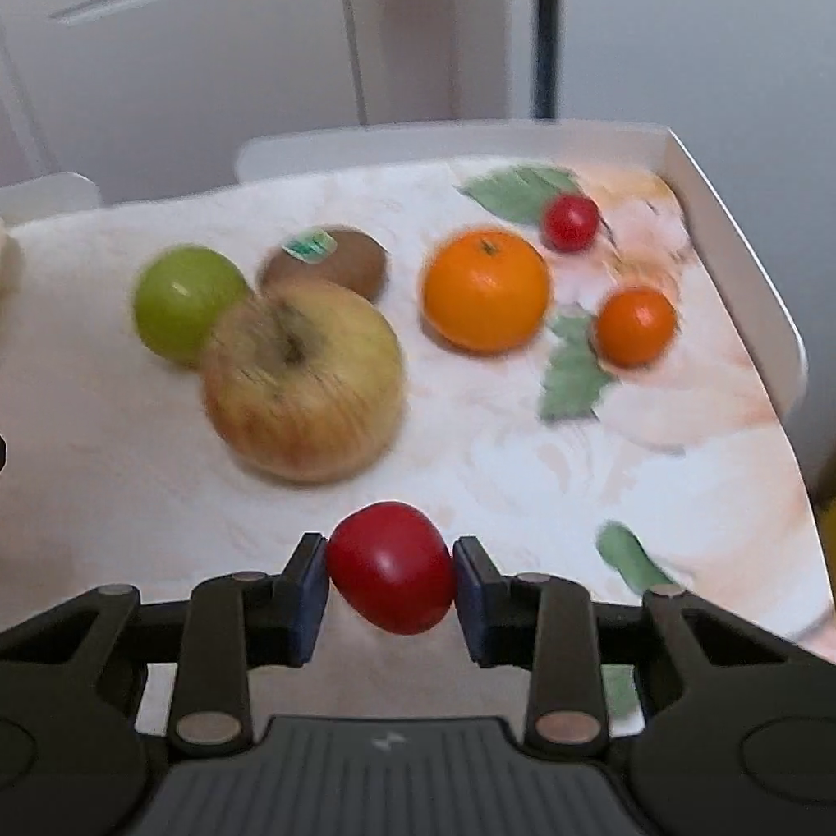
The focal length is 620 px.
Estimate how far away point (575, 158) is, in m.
0.342
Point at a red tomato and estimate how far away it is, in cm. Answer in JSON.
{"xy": [392, 567], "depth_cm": 13.2}
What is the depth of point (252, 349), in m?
0.204
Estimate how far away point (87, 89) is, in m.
1.106
